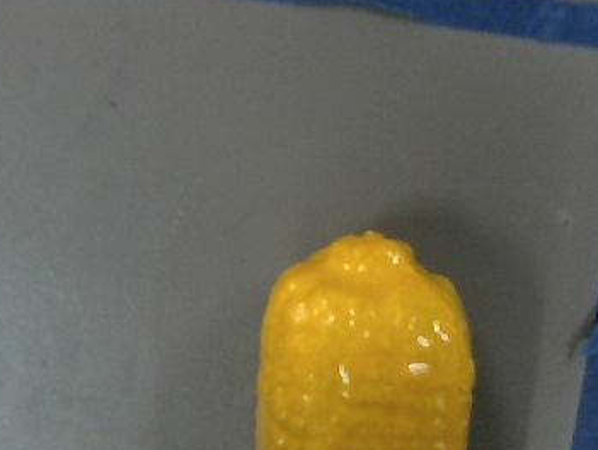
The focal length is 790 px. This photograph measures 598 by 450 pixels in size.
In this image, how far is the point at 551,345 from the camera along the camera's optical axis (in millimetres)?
179

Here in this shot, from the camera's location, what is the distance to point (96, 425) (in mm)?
181

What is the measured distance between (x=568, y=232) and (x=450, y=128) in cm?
3.5

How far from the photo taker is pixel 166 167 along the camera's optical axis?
0.18 m

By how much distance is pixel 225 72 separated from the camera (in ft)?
0.57

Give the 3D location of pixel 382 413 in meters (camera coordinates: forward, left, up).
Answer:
(0.143, -0.015, -0.034)

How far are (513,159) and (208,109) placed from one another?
69 millimetres

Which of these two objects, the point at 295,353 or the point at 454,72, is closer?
the point at 295,353

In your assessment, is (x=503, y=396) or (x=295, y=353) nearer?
(x=295, y=353)

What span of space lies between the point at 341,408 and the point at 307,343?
13mm

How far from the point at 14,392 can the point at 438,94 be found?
118mm

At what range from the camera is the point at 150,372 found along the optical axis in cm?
18.0

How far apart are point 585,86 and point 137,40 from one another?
0.10m

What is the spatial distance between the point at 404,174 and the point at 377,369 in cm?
5.1

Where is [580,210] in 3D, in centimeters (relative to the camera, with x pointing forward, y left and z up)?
(17.7, -6.3, 0.3)

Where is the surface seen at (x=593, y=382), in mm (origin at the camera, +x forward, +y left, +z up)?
(180, -67, -36)

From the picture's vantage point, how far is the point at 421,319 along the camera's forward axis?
14.5 centimetres

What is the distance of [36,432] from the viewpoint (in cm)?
18.1

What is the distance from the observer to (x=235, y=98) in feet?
0.57

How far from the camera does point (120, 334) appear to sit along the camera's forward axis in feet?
0.59
